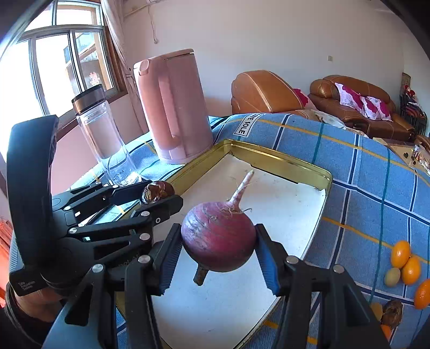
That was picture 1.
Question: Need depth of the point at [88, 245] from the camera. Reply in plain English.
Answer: The point at [88, 245] sits 7.4 centimetres from the camera.

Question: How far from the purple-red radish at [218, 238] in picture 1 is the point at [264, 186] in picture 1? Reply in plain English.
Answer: From the point at [264, 186] in picture 1 to the purple-red radish at [218, 238] in picture 1 it is 18.5 centimetres.

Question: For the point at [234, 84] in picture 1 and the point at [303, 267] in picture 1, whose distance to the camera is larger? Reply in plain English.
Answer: Of the point at [234, 84] in picture 1 and the point at [303, 267] in picture 1, the one sitting further away is the point at [234, 84] in picture 1.

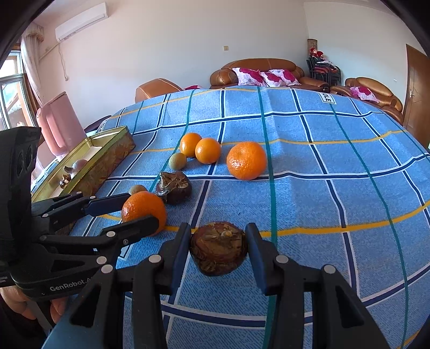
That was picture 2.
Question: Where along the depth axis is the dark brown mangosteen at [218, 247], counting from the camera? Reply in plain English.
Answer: Looking through the camera, the dark brown mangosteen at [218, 247] is about 10.1 centimetres away.

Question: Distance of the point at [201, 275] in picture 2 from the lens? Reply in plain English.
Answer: The camera is separated from the point at [201, 275] in picture 2 by 12.4 centimetres.

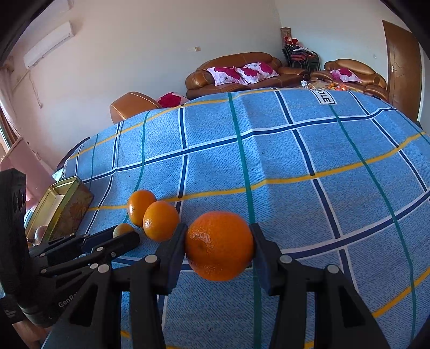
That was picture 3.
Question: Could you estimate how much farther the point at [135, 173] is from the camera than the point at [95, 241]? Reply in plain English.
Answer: The offset in depth of the point at [135, 173] relative to the point at [95, 241] is 11.4 centimetres.

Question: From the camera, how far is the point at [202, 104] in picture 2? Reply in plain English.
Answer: The distance from the camera to the point at [202, 104] in picture 2 is 33.0 centimetres.

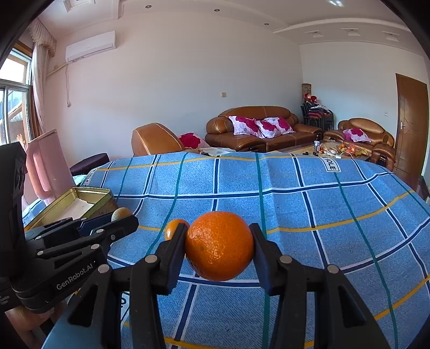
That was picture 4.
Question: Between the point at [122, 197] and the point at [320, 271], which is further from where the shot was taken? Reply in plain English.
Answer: Of the point at [320, 271] and the point at [122, 197], the more distant from the viewpoint is the point at [122, 197].

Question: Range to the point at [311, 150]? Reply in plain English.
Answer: The z-distance from the camera to the point at [311, 150] is 153.8 centimetres.

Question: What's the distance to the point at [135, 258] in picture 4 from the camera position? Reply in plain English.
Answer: Measured from the camera, the point at [135, 258] in picture 4 is 19.4 centimetres away.

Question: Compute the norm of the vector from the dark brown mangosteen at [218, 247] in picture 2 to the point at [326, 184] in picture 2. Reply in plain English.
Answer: Between the dark brown mangosteen at [218, 247] in picture 2 and the point at [326, 184] in picture 2, the distance is 15.5 centimetres.

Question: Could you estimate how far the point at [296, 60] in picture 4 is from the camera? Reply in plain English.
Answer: The camera depth at the point at [296, 60] in picture 4 is 297.0 centimetres.

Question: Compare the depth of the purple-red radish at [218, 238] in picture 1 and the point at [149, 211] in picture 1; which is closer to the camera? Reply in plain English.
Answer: Comparing how far the purple-red radish at [218, 238] in picture 1 and the point at [149, 211] in picture 1 are from the camera, the nearer is the purple-red radish at [218, 238] in picture 1.

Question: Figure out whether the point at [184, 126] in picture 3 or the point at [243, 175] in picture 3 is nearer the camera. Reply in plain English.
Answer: Out of the point at [243, 175] in picture 3 and the point at [184, 126] in picture 3, closest to the camera is the point at [243, 175] in picture 3.

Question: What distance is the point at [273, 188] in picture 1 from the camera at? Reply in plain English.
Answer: The distance from the camera to the point at [273, 188] in picture 1 is 25.0 centimetres.

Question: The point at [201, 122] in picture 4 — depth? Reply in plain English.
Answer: Relative to the camera, the point at [201, 122] in picture 4 sits at a depth of 260.6 centimetres.

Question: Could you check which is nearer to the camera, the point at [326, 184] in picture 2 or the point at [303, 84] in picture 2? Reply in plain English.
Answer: Out of the point at [326, 184] in picture 2 and the point at [303, 84] in picture 2, closest to the camera is the point at [326, 184] in picture 2.

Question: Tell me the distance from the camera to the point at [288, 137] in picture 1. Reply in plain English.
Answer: The point at [288, 137] in picture 1 appears at a camera distance of 28.8 centimetres.

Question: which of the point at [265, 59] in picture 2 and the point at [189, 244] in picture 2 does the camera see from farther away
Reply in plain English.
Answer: Given the point at [265, 59] in picture 2 and the point at [189, 244] in picture 2, the farther one from the lens is the point at [265, 59] in picture 2.

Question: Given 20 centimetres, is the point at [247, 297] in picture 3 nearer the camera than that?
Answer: Yes

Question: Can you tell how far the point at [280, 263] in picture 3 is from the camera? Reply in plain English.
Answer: Looking through the camera, the point at [280, 263] in picture 3 is about 7.1 centimetres away.

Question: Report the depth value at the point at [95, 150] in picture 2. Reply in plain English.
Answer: Along the camera's viewing axis, the point at [95, 150] in picture 2 is 37.0 centimetres out.

